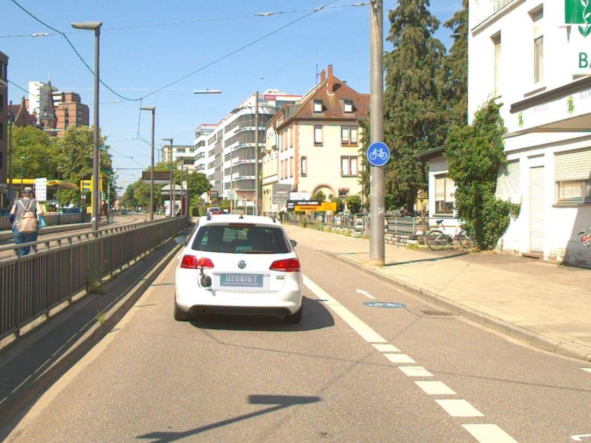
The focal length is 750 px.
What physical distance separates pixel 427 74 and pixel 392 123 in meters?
4.06

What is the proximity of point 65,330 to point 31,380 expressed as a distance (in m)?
2.58

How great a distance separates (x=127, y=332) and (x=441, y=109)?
40.3 metres

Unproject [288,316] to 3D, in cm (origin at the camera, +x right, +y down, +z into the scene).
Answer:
(-9, 110, 916)

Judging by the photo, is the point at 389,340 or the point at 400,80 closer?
the point at 389,340

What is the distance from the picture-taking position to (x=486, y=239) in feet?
81.6

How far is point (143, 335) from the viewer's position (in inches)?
375

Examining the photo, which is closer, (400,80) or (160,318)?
(160,318)

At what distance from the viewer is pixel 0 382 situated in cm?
610

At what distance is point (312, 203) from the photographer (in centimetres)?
7240

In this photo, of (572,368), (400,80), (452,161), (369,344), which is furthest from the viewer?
(400,80)

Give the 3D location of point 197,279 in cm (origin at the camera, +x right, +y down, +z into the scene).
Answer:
(-120, 67, 908)

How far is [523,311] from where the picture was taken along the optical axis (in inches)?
454

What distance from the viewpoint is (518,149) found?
22.2 metres

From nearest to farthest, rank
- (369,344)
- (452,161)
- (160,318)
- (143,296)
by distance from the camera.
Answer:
(369,344) → (160,318) → (143,296) → (452,161)

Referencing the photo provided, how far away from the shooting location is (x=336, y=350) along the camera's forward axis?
8488mm

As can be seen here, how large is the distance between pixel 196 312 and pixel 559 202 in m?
13.8

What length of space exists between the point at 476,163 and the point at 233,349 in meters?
17.9

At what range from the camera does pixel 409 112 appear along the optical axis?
4504cm

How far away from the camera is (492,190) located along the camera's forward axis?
24703 millimetres

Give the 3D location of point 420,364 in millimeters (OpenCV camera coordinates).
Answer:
(1303, 1425, 7970)

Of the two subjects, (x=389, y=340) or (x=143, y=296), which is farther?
(x=143, y=296)

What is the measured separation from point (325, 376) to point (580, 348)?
11.1 ft
